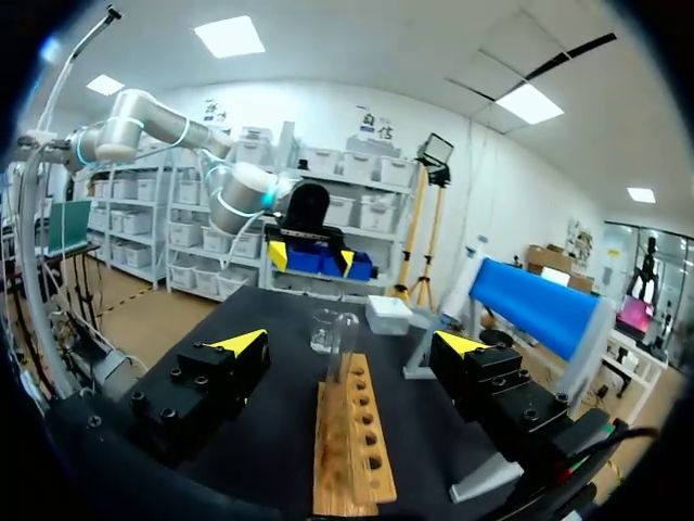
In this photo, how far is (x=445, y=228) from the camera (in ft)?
8.169

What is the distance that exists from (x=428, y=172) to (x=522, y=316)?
216.3 cm

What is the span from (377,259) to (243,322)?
2.071 meters

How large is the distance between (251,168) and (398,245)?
2071 mm

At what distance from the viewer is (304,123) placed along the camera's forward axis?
2.197 meters

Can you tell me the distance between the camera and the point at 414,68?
1.631 meters

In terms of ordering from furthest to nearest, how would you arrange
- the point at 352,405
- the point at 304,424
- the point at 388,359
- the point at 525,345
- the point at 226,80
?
1. the point at 226,80
2. the point at 525,345
3. the point at 388,359
4. the point at 304,424
5. the point at 352,405

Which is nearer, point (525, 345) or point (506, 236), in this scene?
point (525, 345)

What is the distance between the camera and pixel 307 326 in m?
0.571

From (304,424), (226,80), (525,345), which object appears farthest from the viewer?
(226,80)

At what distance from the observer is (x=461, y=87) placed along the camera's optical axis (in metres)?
1.704

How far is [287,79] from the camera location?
2.077m

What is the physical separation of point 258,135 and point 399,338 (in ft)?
6.695

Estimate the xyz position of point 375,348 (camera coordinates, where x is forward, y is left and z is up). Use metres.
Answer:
(0.512, -0.057, -0.224)

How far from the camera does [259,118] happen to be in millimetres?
2145

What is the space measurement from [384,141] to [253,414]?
256.1cm

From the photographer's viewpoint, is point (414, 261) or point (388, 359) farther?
point (414, 261)

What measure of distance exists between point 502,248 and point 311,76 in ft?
10.532

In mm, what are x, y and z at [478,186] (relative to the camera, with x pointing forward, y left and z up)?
(2445, -1579, 853)

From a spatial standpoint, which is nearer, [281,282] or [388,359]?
[388,359]

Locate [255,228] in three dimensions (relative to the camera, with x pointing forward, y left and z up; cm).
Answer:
(233.9, 105.3, 28.7)

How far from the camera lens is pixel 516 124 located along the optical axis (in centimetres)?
194.4

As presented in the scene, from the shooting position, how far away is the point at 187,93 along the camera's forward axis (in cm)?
195.7
